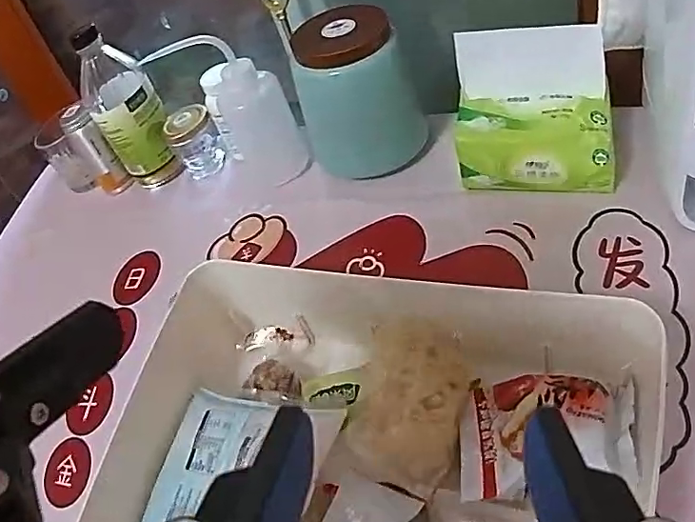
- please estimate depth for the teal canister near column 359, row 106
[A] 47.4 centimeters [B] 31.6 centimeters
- [A] 47.4 centimeters
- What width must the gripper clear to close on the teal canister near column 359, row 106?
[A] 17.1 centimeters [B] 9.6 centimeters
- [B] 9.6 centimeters
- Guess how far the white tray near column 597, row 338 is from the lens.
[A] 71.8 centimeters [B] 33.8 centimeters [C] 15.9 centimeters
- [B] 33.8 centimeters
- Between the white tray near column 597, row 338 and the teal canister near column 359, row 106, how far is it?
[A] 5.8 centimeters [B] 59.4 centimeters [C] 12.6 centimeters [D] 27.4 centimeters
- [D] 27.4 centimeters
